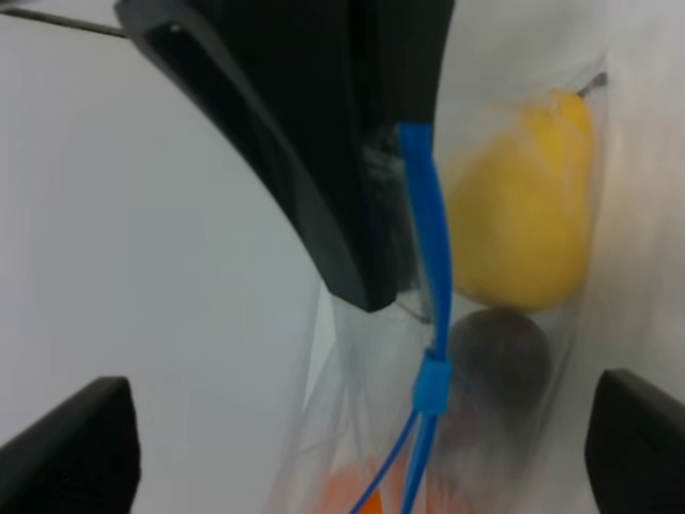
does the yellow fruit at 530,215 fall within 20 centimetres of gripper tips
Answer yes or no. yes
